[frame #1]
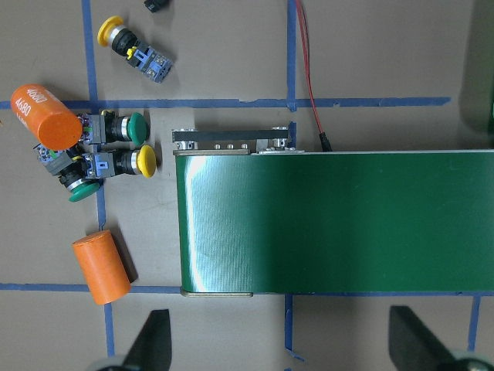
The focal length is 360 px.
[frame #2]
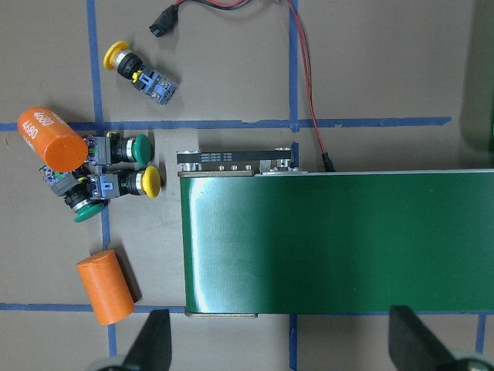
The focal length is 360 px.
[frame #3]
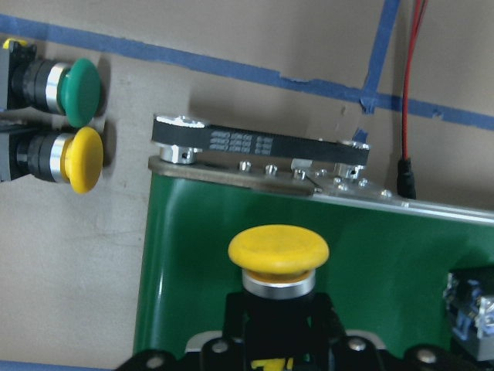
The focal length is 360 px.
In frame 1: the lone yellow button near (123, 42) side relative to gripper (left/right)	left
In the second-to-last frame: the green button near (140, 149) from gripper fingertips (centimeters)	30.7
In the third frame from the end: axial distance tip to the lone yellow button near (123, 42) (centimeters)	25.5
